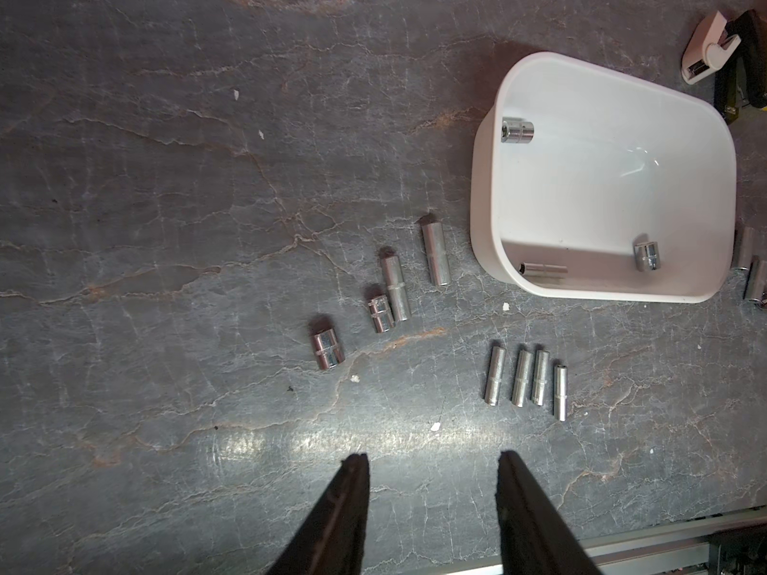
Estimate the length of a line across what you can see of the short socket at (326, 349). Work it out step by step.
Real size ≈ 2.5 cm
Edge pixels: (320, 331), (333, 366)
Size in pixels = sqrt((333 - 320)^2 + (366 - 331)^2) = 37 px
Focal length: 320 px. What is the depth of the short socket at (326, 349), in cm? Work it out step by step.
Distance from the camera = focal length * real size / size in pixels = 320 * 2.5 / 37 = 21.6 cm
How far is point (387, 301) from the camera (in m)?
0.25
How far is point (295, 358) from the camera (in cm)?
24.0
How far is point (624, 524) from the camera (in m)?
0.34
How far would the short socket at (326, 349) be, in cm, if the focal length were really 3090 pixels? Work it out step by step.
Distance from the camera = focal length * real size / size in pixels = 3090 * 2.5 / 37 = 208.8 cm
